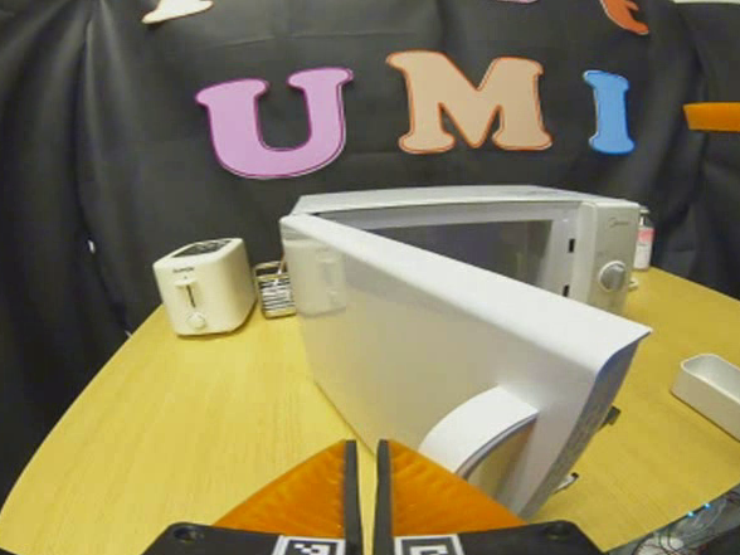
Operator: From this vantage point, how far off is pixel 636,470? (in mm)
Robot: Somewhere near 253mm.
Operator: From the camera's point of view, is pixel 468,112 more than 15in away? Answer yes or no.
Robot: Yes.
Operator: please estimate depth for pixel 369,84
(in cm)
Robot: Maybe 71.7cm.
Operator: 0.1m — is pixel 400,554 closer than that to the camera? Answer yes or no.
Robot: Yes.
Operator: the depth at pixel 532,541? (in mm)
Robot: The depth is 64mm.
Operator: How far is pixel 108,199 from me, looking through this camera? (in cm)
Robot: About 69.6cm from the camera.
